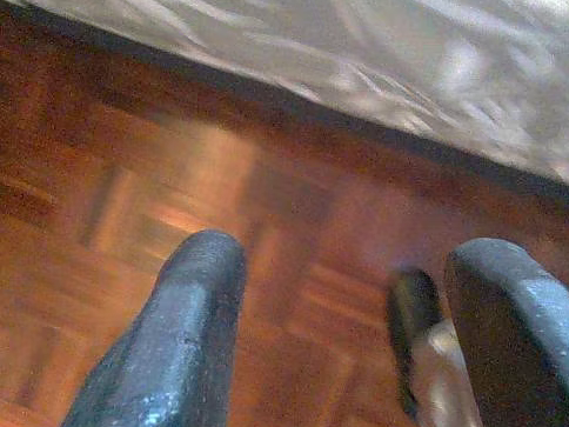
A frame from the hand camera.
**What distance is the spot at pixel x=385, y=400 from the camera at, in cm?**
~64.0 cm

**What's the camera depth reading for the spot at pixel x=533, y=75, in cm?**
~33.0 cm

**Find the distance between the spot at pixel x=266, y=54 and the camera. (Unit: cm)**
~43.5 cm

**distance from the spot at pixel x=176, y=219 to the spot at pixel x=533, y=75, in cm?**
~49.4 cm

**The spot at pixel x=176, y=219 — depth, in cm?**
~68.2 cm

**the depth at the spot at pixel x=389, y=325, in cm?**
~63.6 cm

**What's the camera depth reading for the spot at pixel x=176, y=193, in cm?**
~68.4 cm

